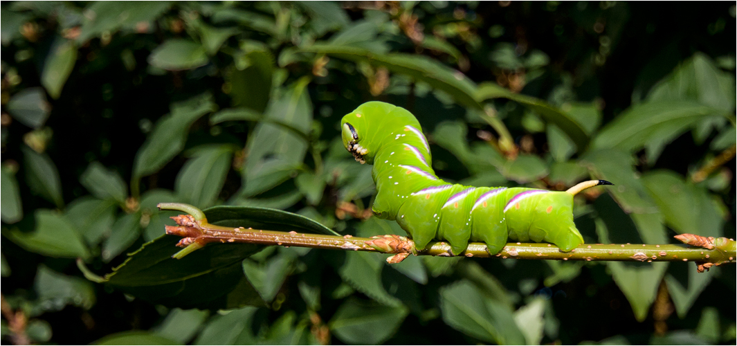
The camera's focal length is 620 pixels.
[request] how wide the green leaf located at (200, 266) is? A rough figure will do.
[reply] It's about 2 centimeters across.
